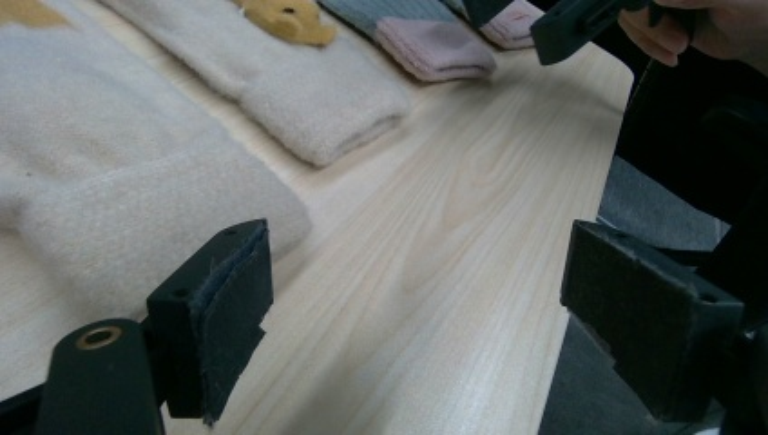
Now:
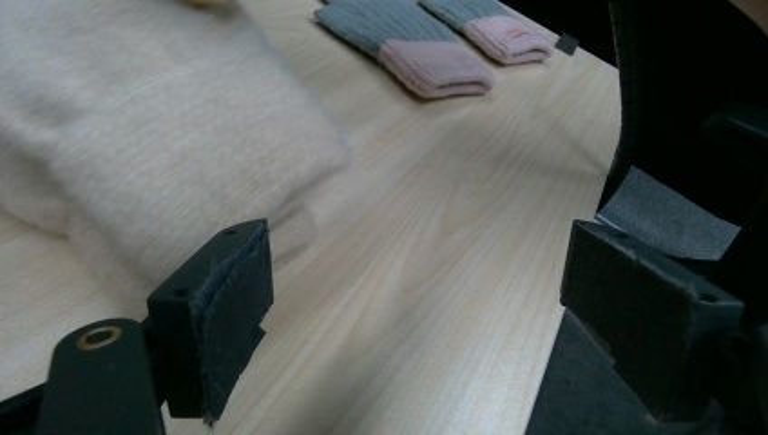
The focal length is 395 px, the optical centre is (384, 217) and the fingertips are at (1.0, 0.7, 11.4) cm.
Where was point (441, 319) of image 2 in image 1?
[444, 322]
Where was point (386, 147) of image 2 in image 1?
[384, 133]
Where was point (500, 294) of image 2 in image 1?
[505, 294]
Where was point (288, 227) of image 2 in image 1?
[280, 222]
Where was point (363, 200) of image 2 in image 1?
[359, 191]
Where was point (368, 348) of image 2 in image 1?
[368, 355]
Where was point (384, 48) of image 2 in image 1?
[381, 25]
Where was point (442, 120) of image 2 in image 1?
[442, 105]
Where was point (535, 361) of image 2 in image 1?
[543, 365]
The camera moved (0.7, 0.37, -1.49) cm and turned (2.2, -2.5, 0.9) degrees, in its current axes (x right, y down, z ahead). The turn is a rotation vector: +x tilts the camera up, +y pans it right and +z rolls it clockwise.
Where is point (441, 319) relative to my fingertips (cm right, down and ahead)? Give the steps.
Match in image 1: (444, 322)
Lens distortion: small
Corrected for the turn = (444, 322) rotated by (-2.2, 2.5, -0.9) degrees = (464, 338)
Disparity in x = 464 - 441 = 23 px
Pixels from centre = 464 - 384 = 80 px
Depth = (focal length * move right - pixels from centre * move ahead) / disparity = (395 * 0.7 - 80 * (-1.49)) / 23 = (276.5 - (-119.2)) / 23 = 395.7 / 23 = 17.2 cm
Right of the camera = (x - centre x) * depth / focal length = (441 - 384) * 17.2 / 395 = 2.5 cm
Down from the camera = (y - centre y) * depth / focal length = (319 - 217) * 17.2 / 395 = 4.4 cm
Offset = (right, down, depth) - fingertips = (2.5, 4.4, 17.2) - (1.0, 0.7, 11.4) = (1.5, 3.7, 5.8) cm
Would closing now pinch that exact spot? no
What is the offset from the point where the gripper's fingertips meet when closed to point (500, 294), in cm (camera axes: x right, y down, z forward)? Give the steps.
Match in image 1: (505, 294)
Lens distortion: small
Corrected for the turn = (505, 294) rotated by (-2.2, 2.5, -0.9) degrees = (527, 309)
Disparity in x = 527 - 500 = 27 px
Pixels from centre = 527 - 384 = 143 px
Depth = (focal length * move right - pixels from centre * move ahead) / disparity = (395 * 0.7 - 143 * (-1.49)) / 27 = (276.5 - (-213.07)) / 27 = 489.57 / 27 = 18.1 cm
Right of the camera = (x - centre x) * depth / focal length = (500 - 384) * 18.1 / 395 = 5.3 cm
Down from the camera = (y - centre y) * depth / focal length = (294 - 217) * 18.1 / 395 = 3.5 cm
Offset = (right, down, depth) - fingertips = (5.3, 3.5, 18.1) - (1.0, 0.7, 11.4) = (4.3, 2.8, 6.7) cm
Would closing now pinch that exact spot? no
